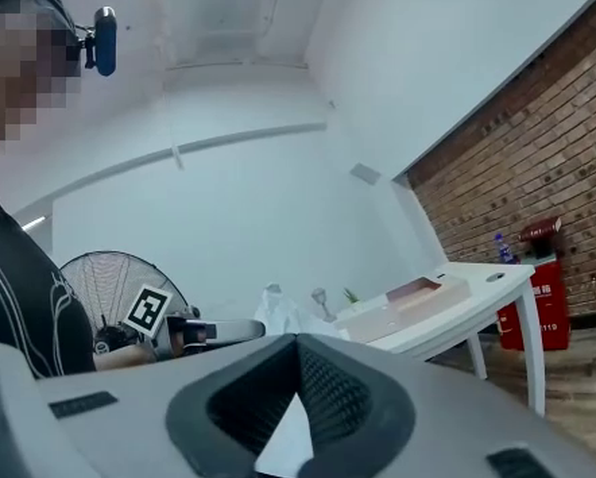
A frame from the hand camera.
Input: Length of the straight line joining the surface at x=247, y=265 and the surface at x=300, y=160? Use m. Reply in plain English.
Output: Between the surface at x=247, y=265 and the surface at x=300, y=160, the distance is 0.87 metres.
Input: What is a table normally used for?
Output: It gives people a flat surface to put things on or work at.
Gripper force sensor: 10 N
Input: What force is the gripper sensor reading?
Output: 10 N
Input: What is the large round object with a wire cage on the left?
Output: An electric fan
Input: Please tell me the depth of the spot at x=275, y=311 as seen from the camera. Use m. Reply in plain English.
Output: Along the camera's viewing axis, the spot at x=275, y=311 is 0.31 metres out.
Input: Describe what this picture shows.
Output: A tilted view from a gripper shows a room with white walls and a brick section, a white table with things on it, and a person in dark clothing at the left.
